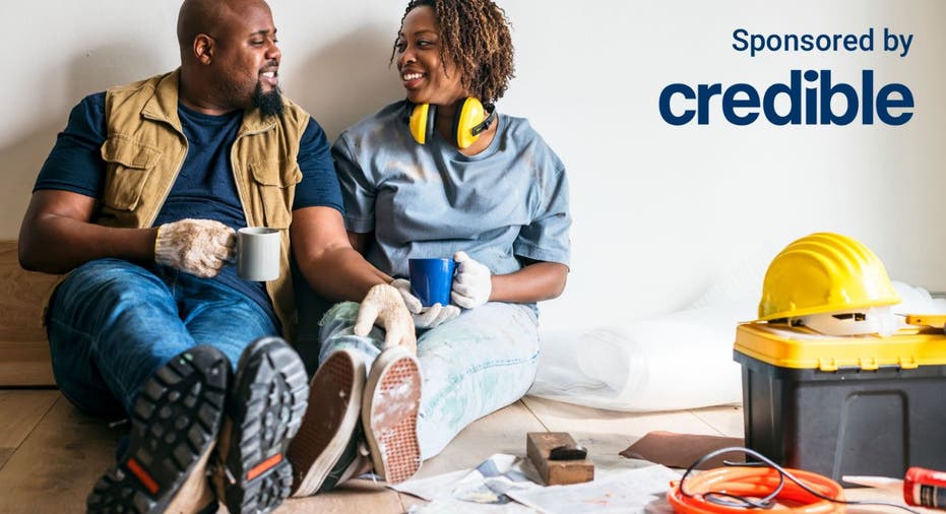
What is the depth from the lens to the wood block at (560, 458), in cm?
179.5
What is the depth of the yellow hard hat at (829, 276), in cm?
176.6
